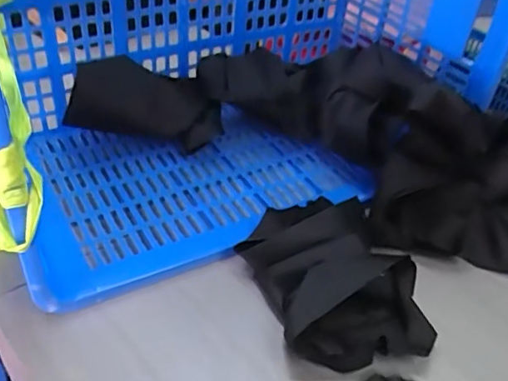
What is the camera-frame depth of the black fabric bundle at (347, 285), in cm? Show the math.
Edge pixels: (274, 209), (361, 369)
True size parallel to the image plane ≈ 19.4 cm
Size in the image = √((361 − 274)² + (369 − 209)²) = 182 px
Focal length ≈ 540 px
Distance from the camera = focal length × true size / size in the image = 540 × 19.4 / 182 = 57.6 cm
